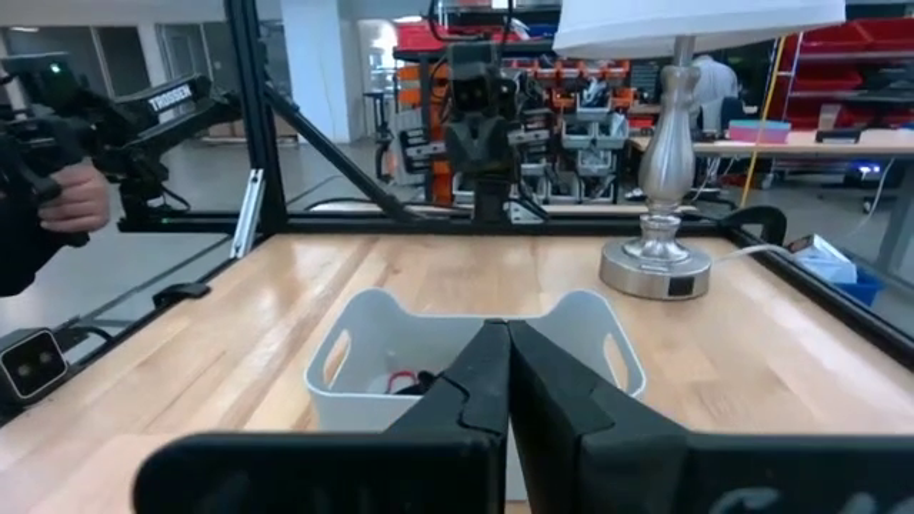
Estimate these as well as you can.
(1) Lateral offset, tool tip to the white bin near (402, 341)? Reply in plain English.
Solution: From here, 5.6 centimetres left.
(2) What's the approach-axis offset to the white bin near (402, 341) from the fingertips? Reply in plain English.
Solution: Something like 22.2 centimetres.
